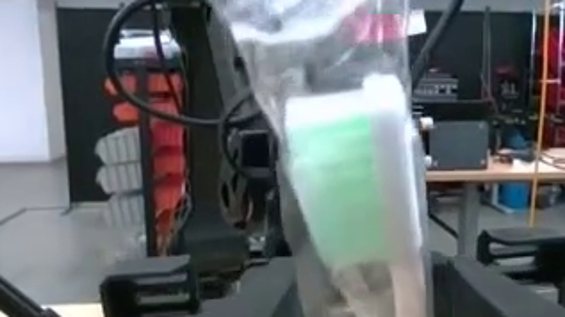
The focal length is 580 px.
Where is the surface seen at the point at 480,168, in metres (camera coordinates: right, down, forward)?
(0.773, 0.039, 2.201)

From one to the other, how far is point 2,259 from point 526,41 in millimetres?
4157

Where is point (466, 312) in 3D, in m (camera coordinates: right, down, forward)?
(0.030, 0.025, 0.092)

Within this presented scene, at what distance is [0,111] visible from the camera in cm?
540.6

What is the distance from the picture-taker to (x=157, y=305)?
0.230 meters

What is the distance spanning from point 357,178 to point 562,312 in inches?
1.39

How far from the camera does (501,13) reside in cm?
472.3

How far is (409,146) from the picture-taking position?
0.291ft

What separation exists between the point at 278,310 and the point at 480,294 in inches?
1.22

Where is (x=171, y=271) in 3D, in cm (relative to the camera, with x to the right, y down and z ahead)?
(-4.3, 4.4, 22.6)

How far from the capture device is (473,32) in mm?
4734

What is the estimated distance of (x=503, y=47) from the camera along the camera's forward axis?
15.366 ft

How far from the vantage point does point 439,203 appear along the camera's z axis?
158.90 inches

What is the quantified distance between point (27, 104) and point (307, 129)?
5.830 m

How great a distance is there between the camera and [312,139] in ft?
0.298

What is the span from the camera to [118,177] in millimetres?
2709
